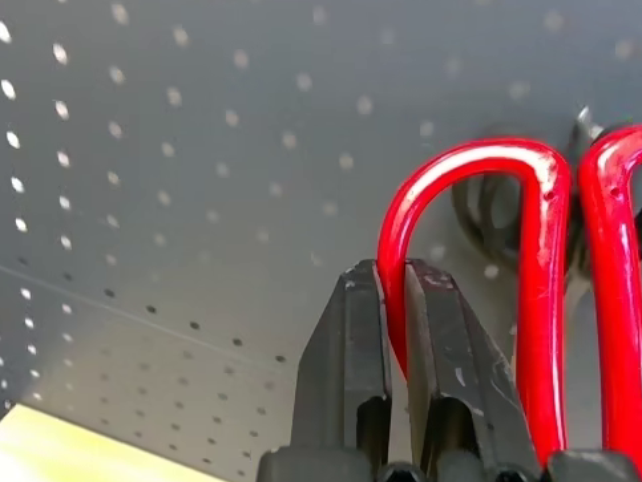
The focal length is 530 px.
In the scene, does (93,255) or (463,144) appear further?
(93,255)

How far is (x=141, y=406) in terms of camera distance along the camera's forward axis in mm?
328

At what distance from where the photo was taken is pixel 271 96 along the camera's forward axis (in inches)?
7.85

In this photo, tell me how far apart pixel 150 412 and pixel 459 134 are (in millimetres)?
256

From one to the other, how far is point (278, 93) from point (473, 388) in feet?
0.489

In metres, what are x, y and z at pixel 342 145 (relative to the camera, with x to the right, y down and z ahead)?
(0.008, -0.037, 0.203)

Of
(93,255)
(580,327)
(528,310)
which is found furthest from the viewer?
(93,255)

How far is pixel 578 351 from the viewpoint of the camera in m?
0.228

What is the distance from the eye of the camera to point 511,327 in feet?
0.750

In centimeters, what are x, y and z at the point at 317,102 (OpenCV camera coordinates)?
(-0.1, -5.2, 19.6)

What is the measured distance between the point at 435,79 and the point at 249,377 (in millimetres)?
189

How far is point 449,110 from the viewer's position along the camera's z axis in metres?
0.185

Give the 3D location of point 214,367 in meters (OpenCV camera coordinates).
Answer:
(-0.059, 0.070, 0.292)

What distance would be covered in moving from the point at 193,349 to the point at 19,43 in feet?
0.538

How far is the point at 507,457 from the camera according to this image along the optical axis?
0.066m

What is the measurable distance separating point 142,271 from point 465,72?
180 mm

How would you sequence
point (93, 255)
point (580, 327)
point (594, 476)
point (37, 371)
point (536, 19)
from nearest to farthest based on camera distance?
point (594, 476) < point (536, 19) < point (580, 327) < point (93, 255) < point (37, 371)

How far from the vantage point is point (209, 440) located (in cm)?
33.0

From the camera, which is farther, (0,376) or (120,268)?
(0,376)

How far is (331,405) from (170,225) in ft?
0.609

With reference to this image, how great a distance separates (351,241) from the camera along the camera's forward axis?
8.86 inches

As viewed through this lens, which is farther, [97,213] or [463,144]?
[97,213]

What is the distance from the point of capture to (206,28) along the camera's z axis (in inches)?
7.55
